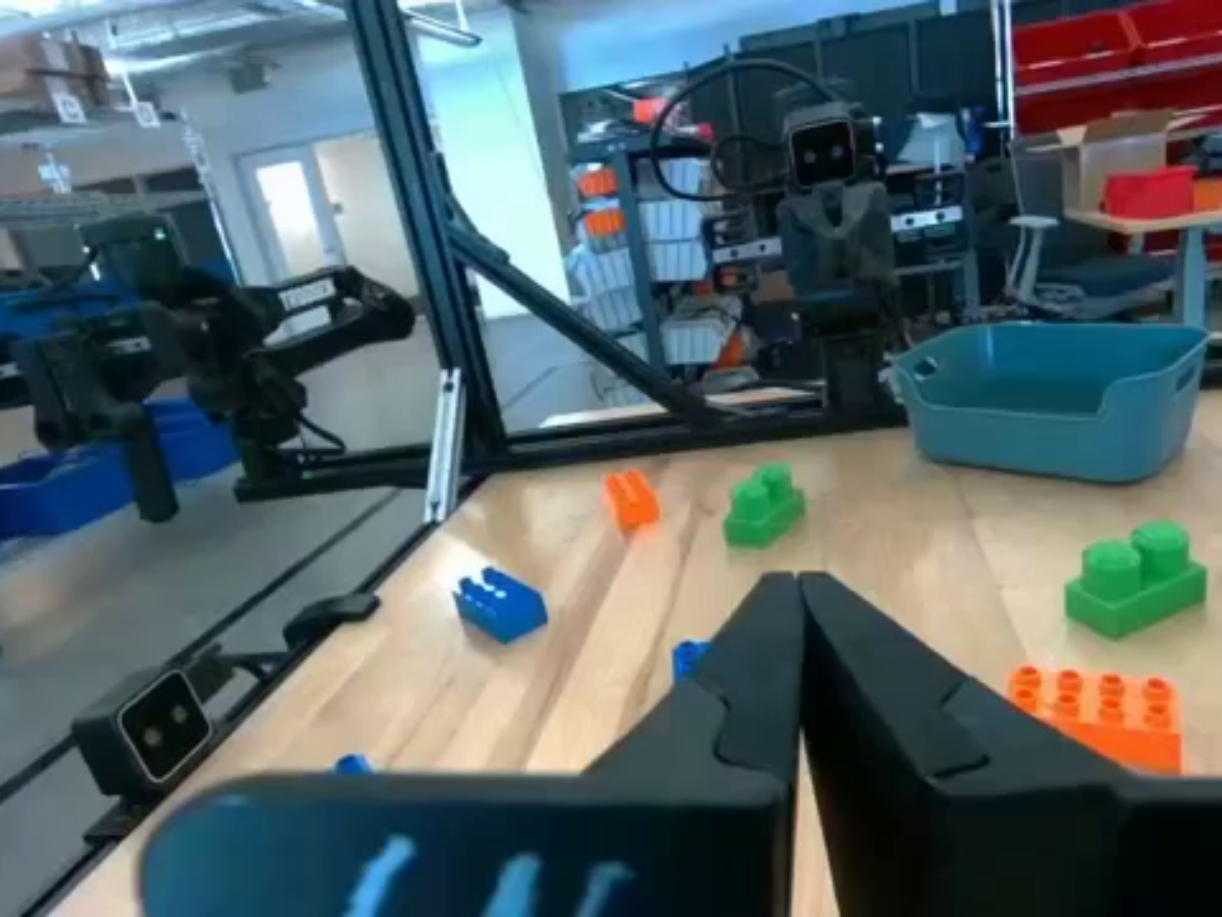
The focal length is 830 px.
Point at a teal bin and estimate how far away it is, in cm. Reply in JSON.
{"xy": [1070, 380], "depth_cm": 65.5}
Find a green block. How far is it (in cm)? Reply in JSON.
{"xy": [1144, 582], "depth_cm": 39.6}
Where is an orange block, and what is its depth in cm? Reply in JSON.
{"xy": [1113, 711], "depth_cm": 31.6}
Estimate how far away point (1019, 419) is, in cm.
55.9
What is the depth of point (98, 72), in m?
2.812
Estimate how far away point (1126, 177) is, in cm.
235.0
